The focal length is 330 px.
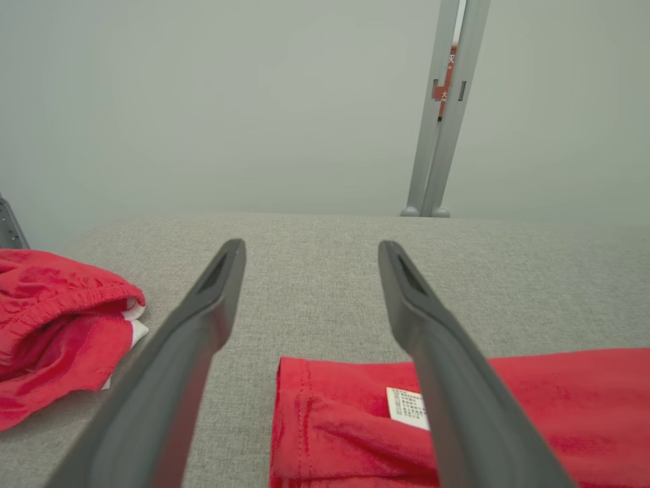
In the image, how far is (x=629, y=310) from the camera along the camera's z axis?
289 millimetres

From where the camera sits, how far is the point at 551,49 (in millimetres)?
577

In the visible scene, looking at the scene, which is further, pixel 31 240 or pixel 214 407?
pixel 31 240

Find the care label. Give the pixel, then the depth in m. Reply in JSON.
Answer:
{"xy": [407, 407], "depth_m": 0.195}

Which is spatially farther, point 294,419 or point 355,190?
point 355,190

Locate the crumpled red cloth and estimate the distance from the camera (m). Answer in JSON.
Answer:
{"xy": [18, 332], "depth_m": 0.181}

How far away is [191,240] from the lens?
1.192ft

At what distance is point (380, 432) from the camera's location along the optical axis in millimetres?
170

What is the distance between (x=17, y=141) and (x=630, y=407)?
1.03 meters

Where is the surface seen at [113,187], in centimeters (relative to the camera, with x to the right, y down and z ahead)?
(-48.7, -13.0, 71.7)

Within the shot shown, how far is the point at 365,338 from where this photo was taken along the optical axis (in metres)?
0.25

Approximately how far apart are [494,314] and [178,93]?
2.111 ft

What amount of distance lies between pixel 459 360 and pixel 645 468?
19.4 cm

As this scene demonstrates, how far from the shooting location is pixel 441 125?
65.3cm

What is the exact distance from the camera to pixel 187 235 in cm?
37.5

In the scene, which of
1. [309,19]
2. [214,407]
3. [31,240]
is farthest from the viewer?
[31,240]

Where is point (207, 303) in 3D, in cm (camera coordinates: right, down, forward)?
(-2.8, 1.4, 7.6)

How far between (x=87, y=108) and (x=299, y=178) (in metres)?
0.46

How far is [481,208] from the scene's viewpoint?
0.75 m

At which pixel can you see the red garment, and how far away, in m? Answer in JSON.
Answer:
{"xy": [579, 400], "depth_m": 0.206}
